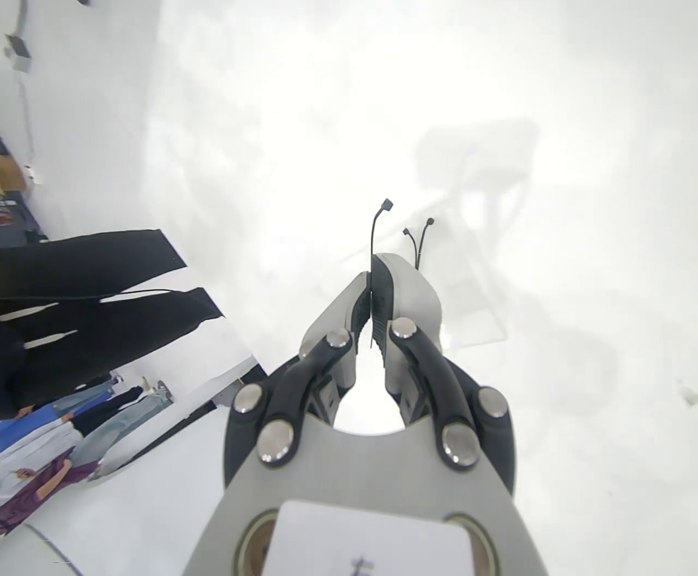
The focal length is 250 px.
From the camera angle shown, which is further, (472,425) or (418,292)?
(418,292)

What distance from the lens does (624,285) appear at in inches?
5.64

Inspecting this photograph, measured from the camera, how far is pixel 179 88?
25.6cm

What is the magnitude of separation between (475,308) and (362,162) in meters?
0.14

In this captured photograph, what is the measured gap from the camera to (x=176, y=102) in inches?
10.43

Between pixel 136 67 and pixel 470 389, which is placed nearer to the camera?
pixel 470 389

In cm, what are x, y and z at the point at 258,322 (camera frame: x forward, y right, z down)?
(33.6, -15.5, 7.3)

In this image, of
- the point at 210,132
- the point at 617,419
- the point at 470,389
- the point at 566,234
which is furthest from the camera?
the point at 210,132

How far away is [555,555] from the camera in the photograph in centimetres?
23.0

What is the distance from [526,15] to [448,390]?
18.6 cm

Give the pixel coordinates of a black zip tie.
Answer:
(387, 205)

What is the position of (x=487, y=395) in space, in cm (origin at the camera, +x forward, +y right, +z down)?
(6.8, 3.3, 3.6)

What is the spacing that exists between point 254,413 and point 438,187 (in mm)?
165

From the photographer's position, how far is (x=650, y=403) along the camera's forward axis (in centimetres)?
15.6

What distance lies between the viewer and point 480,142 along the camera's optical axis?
0.15m

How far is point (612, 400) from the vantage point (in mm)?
166

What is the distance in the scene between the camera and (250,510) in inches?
1.94
